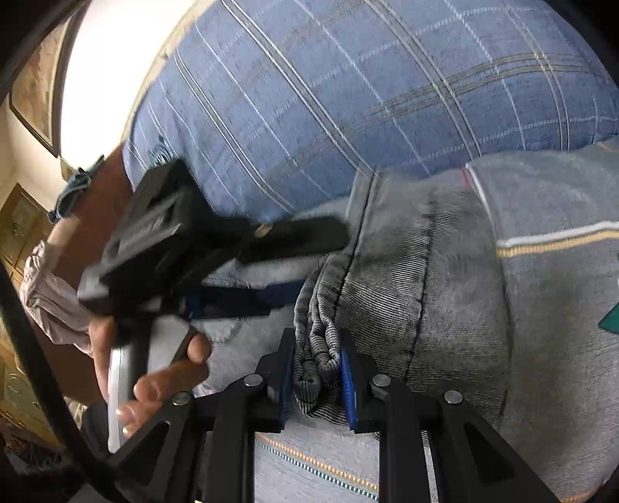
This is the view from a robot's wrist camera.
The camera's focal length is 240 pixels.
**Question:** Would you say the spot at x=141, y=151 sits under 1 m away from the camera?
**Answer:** Yes.

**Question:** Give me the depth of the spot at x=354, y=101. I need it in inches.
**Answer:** About 9.6 in.

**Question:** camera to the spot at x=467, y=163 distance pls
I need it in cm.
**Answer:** About 23.4 cm.

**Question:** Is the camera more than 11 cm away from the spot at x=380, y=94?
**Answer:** Yes.

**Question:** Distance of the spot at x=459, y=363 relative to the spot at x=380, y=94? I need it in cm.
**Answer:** About 29.5 cm.

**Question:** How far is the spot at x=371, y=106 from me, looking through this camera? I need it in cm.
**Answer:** About 24.1 cm.

